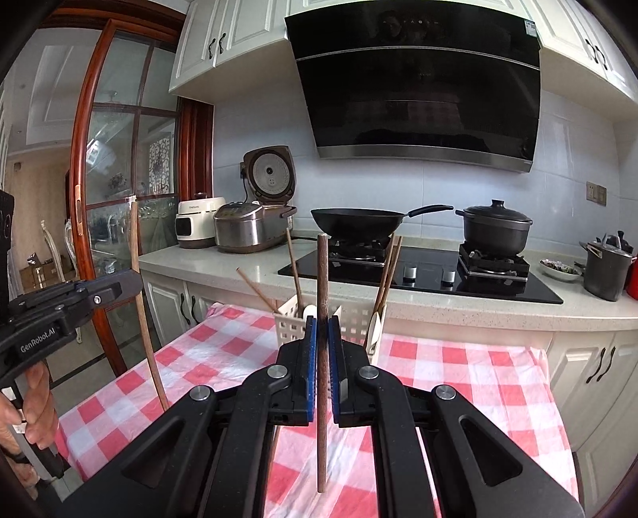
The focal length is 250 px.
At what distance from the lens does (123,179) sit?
0.894m

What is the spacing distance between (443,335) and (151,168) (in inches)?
58.90

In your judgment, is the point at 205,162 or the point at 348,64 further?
the point at 205,162

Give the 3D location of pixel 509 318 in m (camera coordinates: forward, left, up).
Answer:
(0.398, -0.398, -0.116)

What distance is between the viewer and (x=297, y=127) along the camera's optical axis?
1.054 meters

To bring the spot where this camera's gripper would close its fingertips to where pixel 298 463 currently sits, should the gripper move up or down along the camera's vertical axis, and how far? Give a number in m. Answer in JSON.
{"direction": "down", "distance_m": 0.218}

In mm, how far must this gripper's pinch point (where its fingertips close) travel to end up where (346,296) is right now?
402

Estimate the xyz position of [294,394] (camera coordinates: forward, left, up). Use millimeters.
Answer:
(72, 8, -42)

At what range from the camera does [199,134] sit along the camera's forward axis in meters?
1.216

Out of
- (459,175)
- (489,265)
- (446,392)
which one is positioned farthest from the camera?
(459,175)

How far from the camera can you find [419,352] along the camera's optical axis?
18.14 inches

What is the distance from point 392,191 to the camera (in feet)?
3.244

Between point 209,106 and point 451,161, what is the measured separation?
4.452 ft

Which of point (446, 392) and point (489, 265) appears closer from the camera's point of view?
point (446, 392)

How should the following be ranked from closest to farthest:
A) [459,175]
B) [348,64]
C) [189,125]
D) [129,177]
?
[348,64] → [459,175] → [129,177] → [189,125]

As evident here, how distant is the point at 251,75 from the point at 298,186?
624 mm

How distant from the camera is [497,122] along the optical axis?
1.965 ft

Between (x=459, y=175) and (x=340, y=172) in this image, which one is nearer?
(x=459, y=175)

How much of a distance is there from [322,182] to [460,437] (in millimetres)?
1128

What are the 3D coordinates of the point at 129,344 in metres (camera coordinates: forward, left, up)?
(1.117, 1.171, -0.499)

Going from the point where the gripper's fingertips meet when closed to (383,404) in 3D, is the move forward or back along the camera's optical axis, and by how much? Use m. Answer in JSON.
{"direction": "back", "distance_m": 0.065}

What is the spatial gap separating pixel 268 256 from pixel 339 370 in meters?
0.810

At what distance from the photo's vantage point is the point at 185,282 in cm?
77.1

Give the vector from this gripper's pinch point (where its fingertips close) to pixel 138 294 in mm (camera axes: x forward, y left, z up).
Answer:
(13, 133, 14)

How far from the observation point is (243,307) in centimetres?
67.7

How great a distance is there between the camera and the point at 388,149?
855 millimetres

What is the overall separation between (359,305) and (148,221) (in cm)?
147.0
